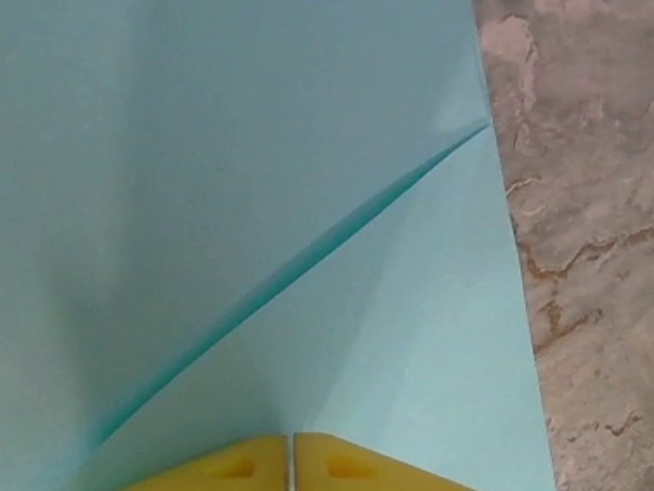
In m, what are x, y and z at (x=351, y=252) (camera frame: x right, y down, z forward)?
(0.003, 0.001, 0.102)

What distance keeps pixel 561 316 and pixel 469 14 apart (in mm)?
69

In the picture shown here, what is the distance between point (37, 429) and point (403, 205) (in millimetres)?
60

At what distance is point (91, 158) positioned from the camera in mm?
74

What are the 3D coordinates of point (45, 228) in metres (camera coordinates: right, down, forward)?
(-0.031, -0.002, 0.073)

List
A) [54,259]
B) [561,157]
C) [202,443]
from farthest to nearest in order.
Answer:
[561,157]
[202,443]
[54,259]

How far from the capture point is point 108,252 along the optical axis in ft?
0.26

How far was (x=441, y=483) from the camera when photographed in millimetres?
77

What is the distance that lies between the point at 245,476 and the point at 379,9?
6.3 centimetres

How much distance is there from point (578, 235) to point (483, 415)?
0.04 m

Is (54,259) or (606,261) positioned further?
(606,261)

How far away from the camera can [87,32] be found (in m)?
0.07

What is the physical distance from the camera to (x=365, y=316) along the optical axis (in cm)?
10.8

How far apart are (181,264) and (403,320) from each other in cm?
4.3

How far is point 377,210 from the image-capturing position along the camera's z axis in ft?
0.34

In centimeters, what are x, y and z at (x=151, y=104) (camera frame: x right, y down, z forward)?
(-2.0, -1.6, 7.7)

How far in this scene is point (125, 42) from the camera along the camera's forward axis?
0.239ft

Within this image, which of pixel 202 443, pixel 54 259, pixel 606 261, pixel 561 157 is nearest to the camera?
pixel 54 259

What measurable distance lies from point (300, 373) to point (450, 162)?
1.61 inches

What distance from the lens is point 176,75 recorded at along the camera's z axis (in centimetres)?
7.8

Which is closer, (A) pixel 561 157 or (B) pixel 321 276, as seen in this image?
(B) pixel 321 276

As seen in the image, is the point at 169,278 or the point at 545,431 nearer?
the point at 169,278

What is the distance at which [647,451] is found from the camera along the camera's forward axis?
0.19m
